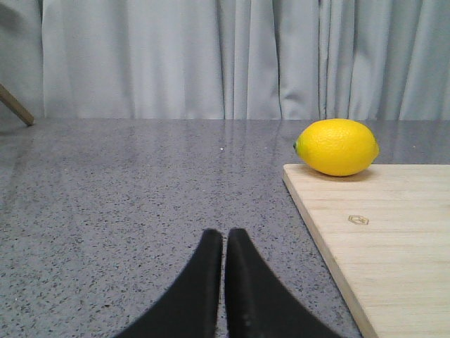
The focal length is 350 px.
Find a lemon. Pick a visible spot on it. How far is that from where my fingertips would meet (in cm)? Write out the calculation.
Where the fingertips would meet: at (224, 253), depth ≈ 11.6 cm
Lemon: at (337, 146), depth ≈ 36.6 cm
Ahead = object depth - fingertip depth = 36.6 - 11.6 = 25.0 cm
Right of the fingertips ≈ 11.9 cm
Down from the fingertips ≈ -4.2 cm
Straight-line distance = sqrt(ahead^2 + right^2 + down^2) = sqrt(25.0^2 + 11.9^2 + (-4.2)^2) = 28.0 cm
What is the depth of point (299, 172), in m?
0.404
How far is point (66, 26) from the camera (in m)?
0.658
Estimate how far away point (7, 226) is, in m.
0.321
